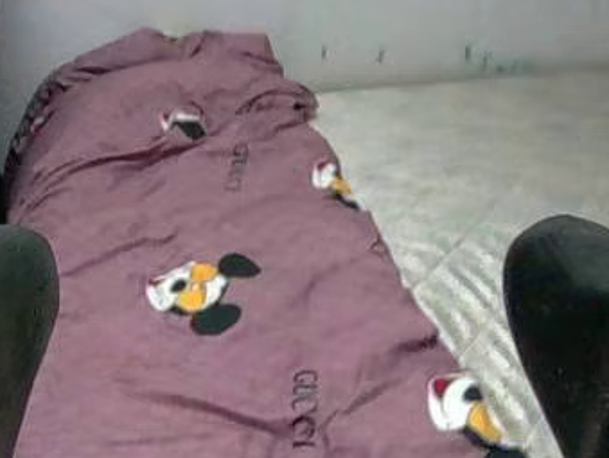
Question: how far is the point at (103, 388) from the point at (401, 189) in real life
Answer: 531 millimetres

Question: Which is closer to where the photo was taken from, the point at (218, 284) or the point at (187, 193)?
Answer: the point at (218, 284)

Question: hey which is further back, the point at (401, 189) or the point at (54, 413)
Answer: the point at (401, 189)

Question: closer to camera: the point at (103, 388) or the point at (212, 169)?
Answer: the point at (103, 388)

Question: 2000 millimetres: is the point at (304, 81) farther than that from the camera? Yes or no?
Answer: no

